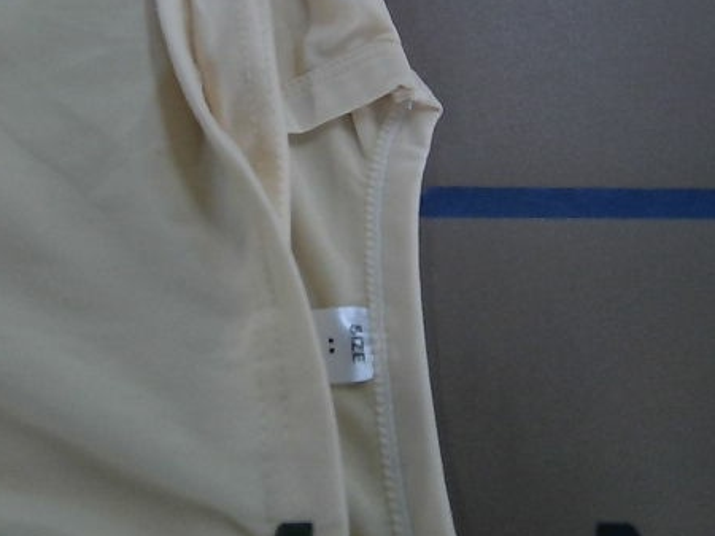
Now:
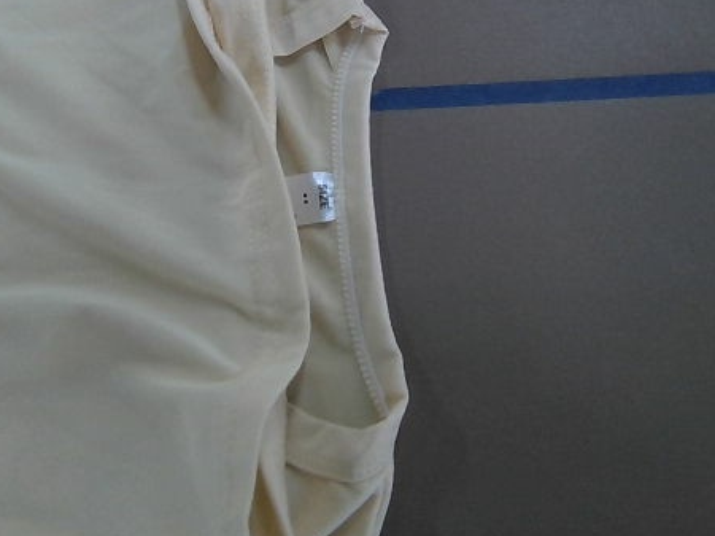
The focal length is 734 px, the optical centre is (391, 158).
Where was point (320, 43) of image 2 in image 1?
[348, 118]
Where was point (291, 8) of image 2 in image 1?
[309, 66]
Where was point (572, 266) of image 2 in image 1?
[694, 452]
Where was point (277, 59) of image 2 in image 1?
[291, 138]
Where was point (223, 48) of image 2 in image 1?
[218, 120]
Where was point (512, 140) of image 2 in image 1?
[608, 269]
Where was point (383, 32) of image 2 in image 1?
[436, 109]
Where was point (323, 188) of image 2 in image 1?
[356, 331]
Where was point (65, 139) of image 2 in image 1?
out of view
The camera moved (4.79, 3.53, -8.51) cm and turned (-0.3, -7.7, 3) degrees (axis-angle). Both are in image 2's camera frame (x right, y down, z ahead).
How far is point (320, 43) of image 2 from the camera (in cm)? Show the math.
In image 1: (348, 118)
Lens distortion: small
With the camera's turn undone = (348, 118) rotated by (0.3, 7.7, -3) degrees = (445, 114)
Shift in x = 445 − 320 = 125 px
Pixels from centre = 445 − 391 = 54 px
Depth = (focal length × move right − pixels from centre × move ahead) ÷ shift = (734 × 4.79 − 54 × (-8.51)) ÷ 125 = (3515.86 − (-459.54)) ÷ 125 = 3975.4 ÷ 125 = 31.8 cm
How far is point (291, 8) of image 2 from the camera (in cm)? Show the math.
In image 1: (309, 66)
Lens distortion: small
With the camera's turn undone = (309, 66) rotated by (0.3, 7.7, -3) degrees = (403, 65)
Shift in x = 403 − 291 = 112 px
Pixels from centre = 403 − 391 = 12 px
Depth = (focal length × move right − pixels from centre × move ahead) ÷ shift = (734 × 4.79 − 12 × (-8.51)) ÷ 112 = (3515.86 − (-102.12)) ÷ 112 = 3617.98 ÷ 112 = 32.3 cm
